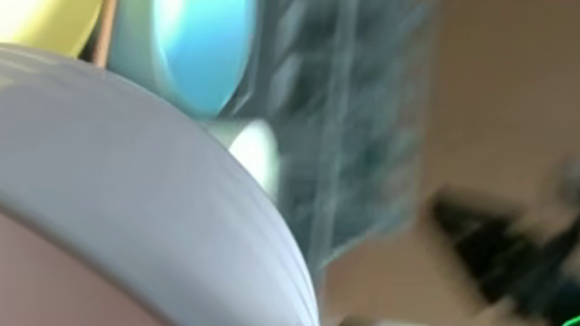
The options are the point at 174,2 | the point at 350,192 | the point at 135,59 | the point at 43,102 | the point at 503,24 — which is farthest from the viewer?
the point at 503,24

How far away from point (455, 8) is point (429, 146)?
0.762 ft

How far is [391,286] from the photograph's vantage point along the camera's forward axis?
1060 mm

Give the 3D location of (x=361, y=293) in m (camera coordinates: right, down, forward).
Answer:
(0.131, 0.238, 1.075)

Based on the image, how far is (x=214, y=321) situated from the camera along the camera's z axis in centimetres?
7.1

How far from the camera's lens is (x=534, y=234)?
397 mm

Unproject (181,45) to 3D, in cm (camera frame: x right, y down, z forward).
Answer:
(-6.6, -7.2, 37.1)

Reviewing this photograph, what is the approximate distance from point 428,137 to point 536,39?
0.763 feet

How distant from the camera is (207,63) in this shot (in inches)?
14.41

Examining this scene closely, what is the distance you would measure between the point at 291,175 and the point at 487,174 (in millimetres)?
664

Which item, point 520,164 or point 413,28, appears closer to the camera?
point 413,28

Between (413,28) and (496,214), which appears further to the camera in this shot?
(413,28)

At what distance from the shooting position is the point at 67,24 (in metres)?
0.27

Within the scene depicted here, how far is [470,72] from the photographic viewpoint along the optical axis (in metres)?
0.99

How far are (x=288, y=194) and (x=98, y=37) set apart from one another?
182 mm

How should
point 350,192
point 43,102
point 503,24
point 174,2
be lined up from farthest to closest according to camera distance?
1. point 503,24
2. point 350,192
3. point 174,2
4. point 43,102

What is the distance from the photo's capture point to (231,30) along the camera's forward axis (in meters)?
0.37

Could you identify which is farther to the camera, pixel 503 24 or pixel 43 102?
pixel 503 24

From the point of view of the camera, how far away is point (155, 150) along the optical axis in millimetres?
88

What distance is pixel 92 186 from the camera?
0.233 feet

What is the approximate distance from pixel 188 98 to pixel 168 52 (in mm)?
51

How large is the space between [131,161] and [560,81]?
0.99 meters

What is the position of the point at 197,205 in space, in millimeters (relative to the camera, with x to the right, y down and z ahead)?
(-13, 6, 85)
